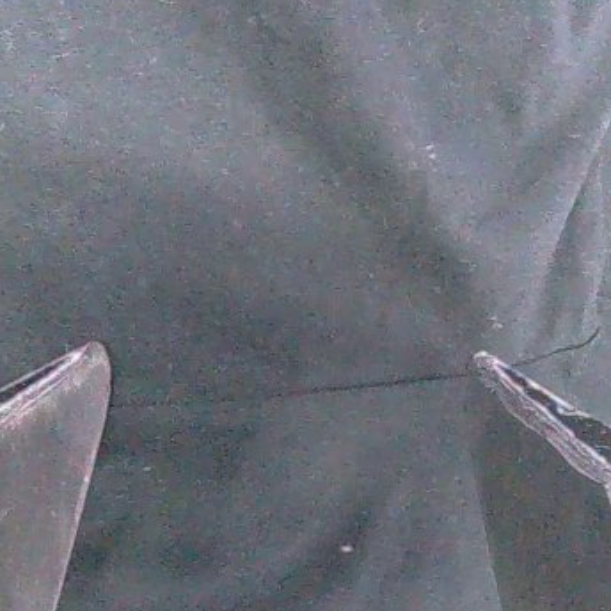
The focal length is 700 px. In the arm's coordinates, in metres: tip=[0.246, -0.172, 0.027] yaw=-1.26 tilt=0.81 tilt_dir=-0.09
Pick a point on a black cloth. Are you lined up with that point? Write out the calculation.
Black cloth: pixel (302, 130)
Spot straight below the gripper: (256, 348)
Error right in the picture ≈ 0.010 m
Error up in the picture ≈ 0.051 m
Picture right, in the arm's axes = (cos(yaw), sin(yaw)) = (cos(-1.26), sin(-1.26)) = (0.306, -0.952)
Picture up, in the arm's axes = (-sin(yaw), cos(yaw)) = (0.952, 0.306)
Move = error right · picture right + error up · picture up = 0.010 · (0.306, -0.952) + 0.051 · (0.952, 0.306) = (0.052, 0.006) m
Goal = tip + move = (0.246, -0.172) + (0.052, 0.006) = (0.298, -0.166) m
Length of the move = √(0.052² + 0.006²) = 0.052 m
Lined up (within 0.02 m)? 0.052 ≥ 0.02, so no
